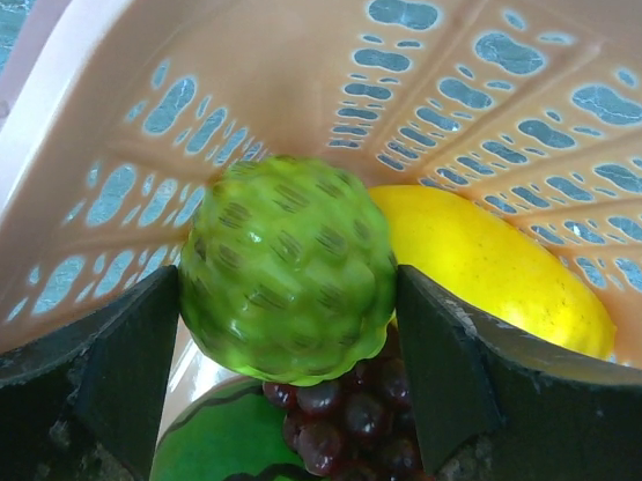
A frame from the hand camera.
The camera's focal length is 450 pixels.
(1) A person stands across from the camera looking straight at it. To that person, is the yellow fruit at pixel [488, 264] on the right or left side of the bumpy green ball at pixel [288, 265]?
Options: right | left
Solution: left
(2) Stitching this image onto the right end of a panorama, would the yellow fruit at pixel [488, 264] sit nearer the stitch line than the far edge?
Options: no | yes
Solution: no
